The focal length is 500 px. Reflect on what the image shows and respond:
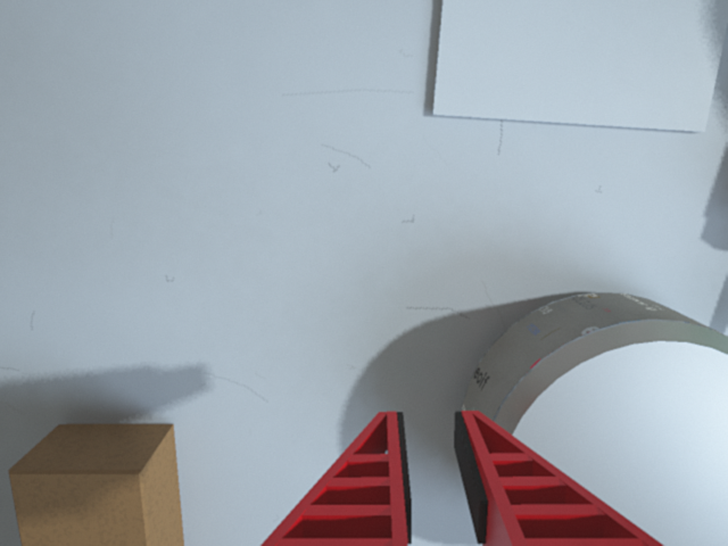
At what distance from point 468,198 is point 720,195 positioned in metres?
0.076

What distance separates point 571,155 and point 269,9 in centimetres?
9.5

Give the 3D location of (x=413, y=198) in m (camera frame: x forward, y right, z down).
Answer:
(0.148, 0.015, -0.022)

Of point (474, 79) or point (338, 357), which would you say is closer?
point (474, 79)

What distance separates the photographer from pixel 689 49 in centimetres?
13.8

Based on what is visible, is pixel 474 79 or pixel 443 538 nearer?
pixel 474 79

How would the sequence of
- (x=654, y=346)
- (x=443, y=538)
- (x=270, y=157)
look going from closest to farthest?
1. (x=654, y=346)
2. (x=270, y=157)
3. (x=443, y=538)

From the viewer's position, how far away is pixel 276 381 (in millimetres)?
161

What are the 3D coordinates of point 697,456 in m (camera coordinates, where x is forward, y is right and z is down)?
(0.130, 0.088, 0.048)

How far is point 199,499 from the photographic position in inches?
6.72

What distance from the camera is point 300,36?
137mm

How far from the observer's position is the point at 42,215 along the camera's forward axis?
0.484 ft

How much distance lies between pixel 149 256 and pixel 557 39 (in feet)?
0.438

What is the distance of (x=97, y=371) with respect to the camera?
0.159m

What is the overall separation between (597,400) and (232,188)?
0.116m

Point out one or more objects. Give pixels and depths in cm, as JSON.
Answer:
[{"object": "box", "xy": [99, 487], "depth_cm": 13.9}, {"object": "can", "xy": [620, 407], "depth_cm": 12.6}]

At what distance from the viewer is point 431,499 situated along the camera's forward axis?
172mm

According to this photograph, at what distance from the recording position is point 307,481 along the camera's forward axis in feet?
0.557
